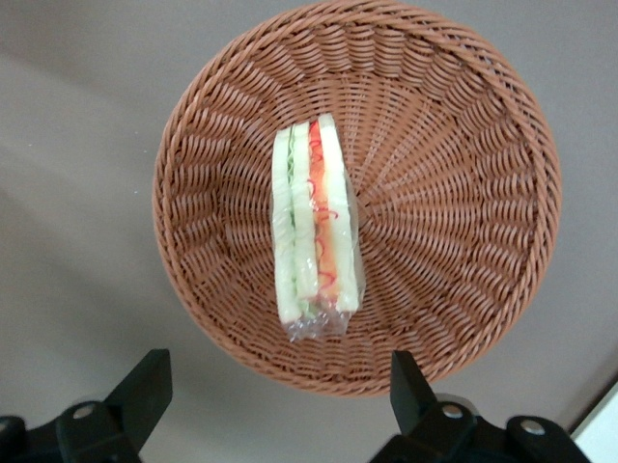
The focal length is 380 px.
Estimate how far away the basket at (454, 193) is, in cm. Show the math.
Real size ≈ 28.8 cm
Opposite edges: (153, 198), (560, 198)
Size in the image = 560 − 153 = 407 px
Distance from the camera = focal length × real size / size in the image = 380 × 28.8 / 407 = 26.9 cm
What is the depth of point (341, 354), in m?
0.327
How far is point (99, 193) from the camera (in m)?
0.343
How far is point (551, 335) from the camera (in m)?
0.335
